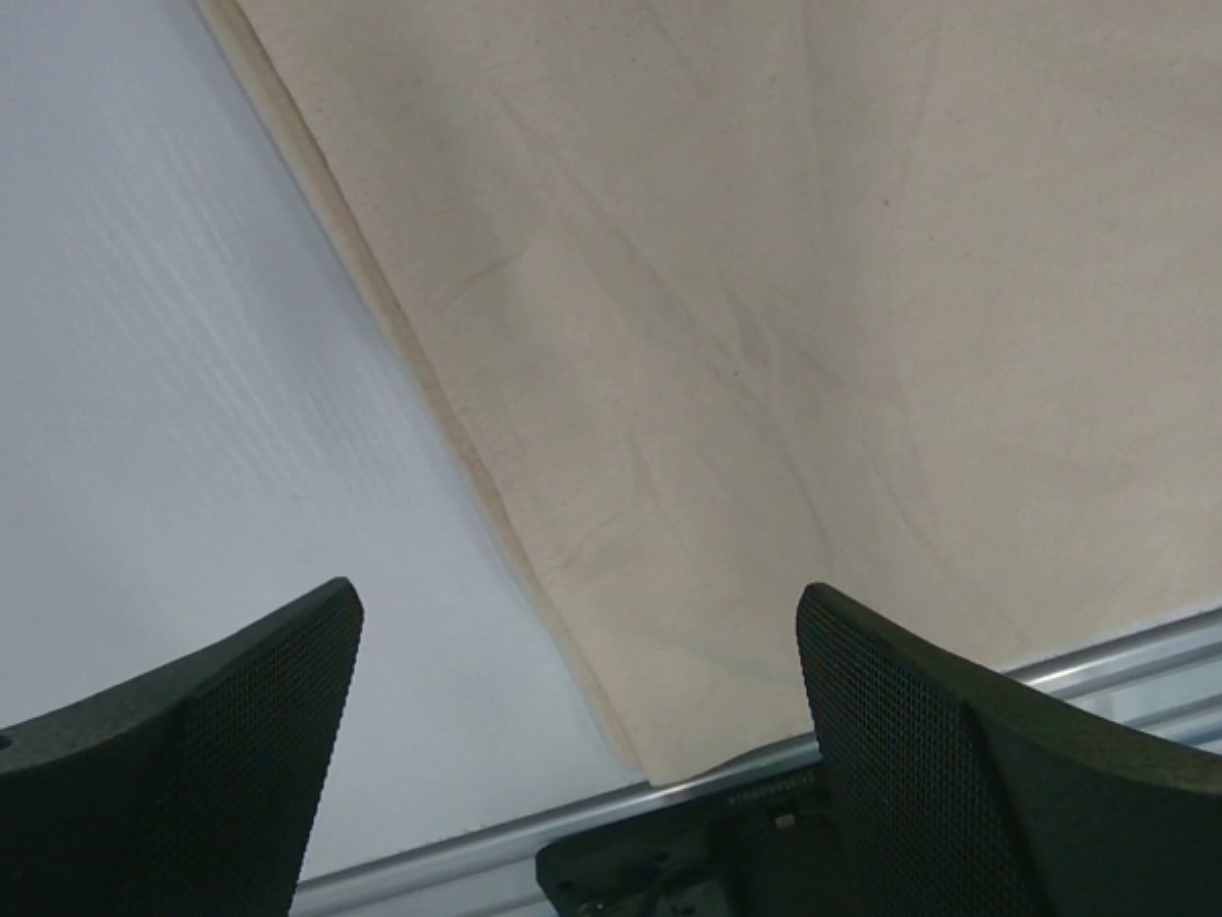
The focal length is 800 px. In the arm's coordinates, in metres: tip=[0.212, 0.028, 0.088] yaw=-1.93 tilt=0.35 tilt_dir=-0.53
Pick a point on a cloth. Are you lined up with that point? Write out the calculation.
Cloth: at (770, 296)
Spot straight below the gripper: (562, 423)
Error right in the picture ≈ 0.054 m
Error up in the picture ≈ 0.035 m
Picture right, in the arm's axes = (cos(yaw), sin(yaw)) = (cos(-1.93), sin(-1.93)) = (-0.352, -0.936)
Picture up, in the arm's axes = (-sin(yaw), cos(yaw)) = (0.936, -0.352)
Move = error right * picture right + error up * picture up = 0.054 * (-0.352, -0.936) + 0.035 * (0.936, -0.352) = (0.014, -0.063) m
Target = tip + move = (0.212, 0.028) + (0.014, -0.063) = (0.226, -0.035) m
Length of the move = sqrt(0.014^2 + (-0.063)^2) = 0.065 m
Lined up (within 0.02 m)? 0.065 >= 0.02, so no
